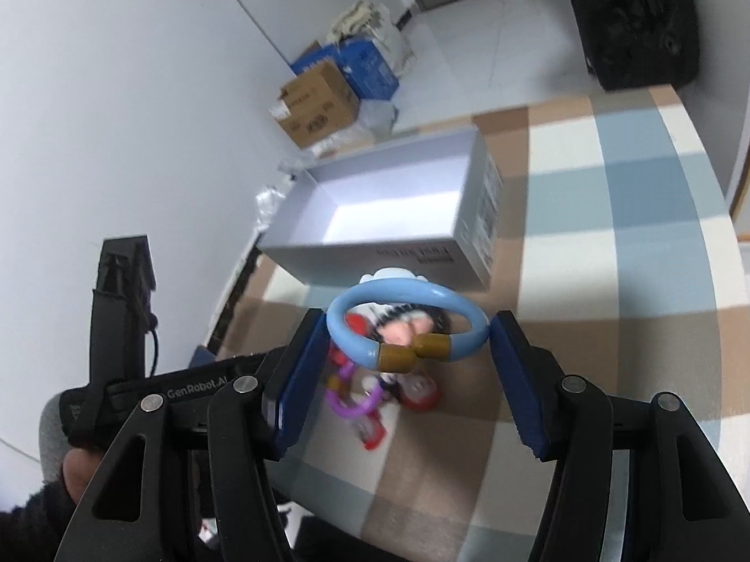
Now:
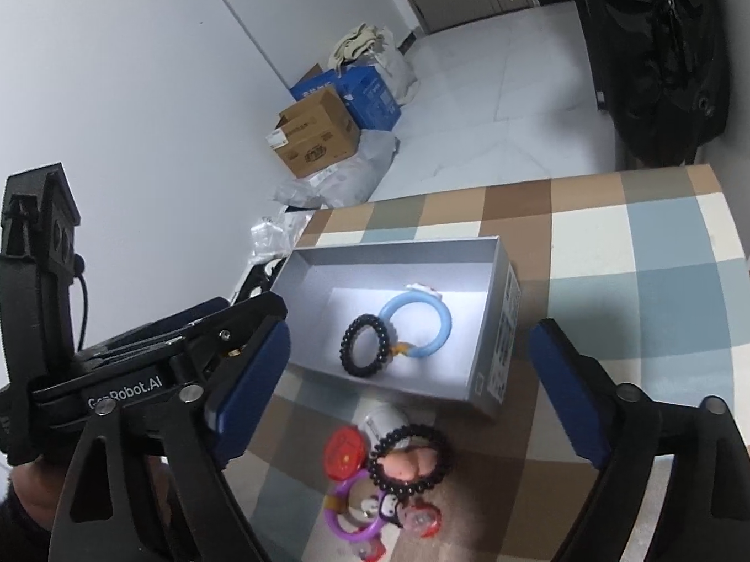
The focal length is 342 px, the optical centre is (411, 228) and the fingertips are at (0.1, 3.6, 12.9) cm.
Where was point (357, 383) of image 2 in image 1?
[354, 247]
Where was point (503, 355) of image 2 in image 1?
[488, 227]
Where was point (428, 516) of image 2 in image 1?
[426, 382]
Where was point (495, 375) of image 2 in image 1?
[480, 237]
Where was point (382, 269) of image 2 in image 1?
[381, 177]
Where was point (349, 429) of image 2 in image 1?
[351, 315]
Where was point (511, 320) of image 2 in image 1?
[494, 202]
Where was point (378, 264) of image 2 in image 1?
[377, 171]
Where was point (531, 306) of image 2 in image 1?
[512, 195]
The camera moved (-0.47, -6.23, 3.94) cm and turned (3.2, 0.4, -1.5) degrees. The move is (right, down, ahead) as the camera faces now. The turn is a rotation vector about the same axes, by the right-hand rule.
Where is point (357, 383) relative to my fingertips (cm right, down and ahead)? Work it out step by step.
In image 1: (354, 247)
Lens distortion: too large to triangulate
Depth ≈ 17.7 cm
Right of the camera ≈ -3.0 cm
Down from the camera ≈ 8.8 cm
From the fingertips = (right, down, depth) - fingertips = (-3.0, 8.8, 17.7) - (0.1, 3.6, 12.9) = (-3.1, 5.2, 4.8) cm
Between the fingers? no
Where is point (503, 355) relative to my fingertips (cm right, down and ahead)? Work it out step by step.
In image 1: (488, 227)
Lens distortion: too large to triangulate
Depth ≈ 18.7 cm
Right of the camera ≈ 5.4 cm
Down from the camera ≈ 7.5 cm
From the fingertips = (right, down, depth) - fingertips = (5.4, 7.5, 18.7) - (0.1, 3.6, 12.9) = (5.3, 3.9, 5.8) cm
Between the fingers? no
